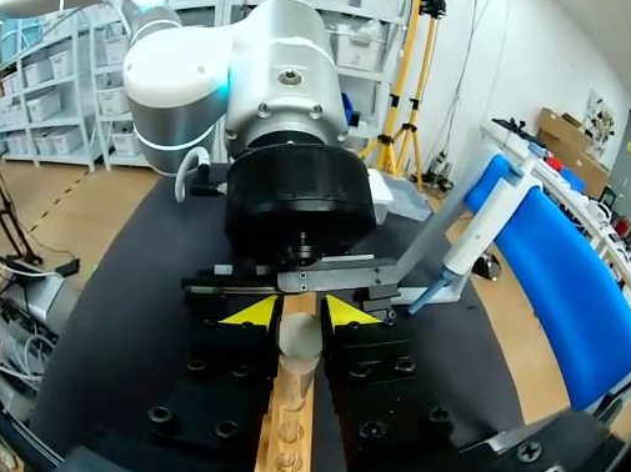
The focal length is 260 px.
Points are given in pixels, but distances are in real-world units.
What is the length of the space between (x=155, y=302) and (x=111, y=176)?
2.216 m

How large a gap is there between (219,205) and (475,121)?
8.714 feet

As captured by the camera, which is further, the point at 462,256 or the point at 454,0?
the point at 454,0

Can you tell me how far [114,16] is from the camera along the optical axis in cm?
96.6

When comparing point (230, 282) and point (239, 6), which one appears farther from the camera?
point (239, 6)

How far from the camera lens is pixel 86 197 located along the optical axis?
1.527 meters

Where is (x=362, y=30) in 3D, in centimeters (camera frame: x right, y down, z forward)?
(28.8, -114.1, 113.6)

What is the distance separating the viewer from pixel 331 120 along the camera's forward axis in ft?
0.551

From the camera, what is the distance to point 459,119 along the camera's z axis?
83.41 inches

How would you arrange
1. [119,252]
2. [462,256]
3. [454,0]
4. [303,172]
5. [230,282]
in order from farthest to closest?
[454,0] > [119,252] > [462,256] > [230,282] > [303,172]

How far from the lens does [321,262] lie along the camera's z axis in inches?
6.03

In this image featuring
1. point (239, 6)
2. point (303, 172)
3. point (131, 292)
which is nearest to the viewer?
point (303, 172)

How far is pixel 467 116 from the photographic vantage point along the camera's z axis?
2.101m

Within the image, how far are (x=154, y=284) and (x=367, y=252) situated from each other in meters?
0.375

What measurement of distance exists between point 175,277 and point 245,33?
0.357 m

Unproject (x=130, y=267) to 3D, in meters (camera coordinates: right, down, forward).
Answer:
(-0.310, 0.064, 0.365)

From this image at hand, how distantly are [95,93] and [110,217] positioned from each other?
108.6cm

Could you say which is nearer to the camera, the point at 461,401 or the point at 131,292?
the point at 461,401

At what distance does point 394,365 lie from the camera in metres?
0.078

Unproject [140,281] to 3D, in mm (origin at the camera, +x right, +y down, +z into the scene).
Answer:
(-277, 82, 351)

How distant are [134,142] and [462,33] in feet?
10.126

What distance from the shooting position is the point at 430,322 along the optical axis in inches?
14.92

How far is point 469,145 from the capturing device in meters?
2.303
